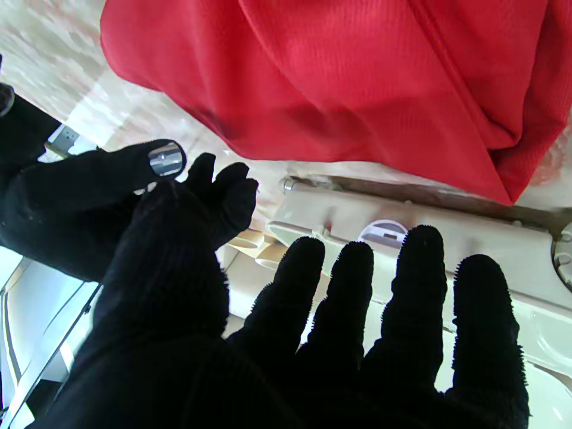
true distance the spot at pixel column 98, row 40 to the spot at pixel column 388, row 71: 26.8 centimetres
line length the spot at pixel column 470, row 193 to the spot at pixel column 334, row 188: 12.3 centimetres
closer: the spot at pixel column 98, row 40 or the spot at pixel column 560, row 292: the spot at pixel column 560, row 292
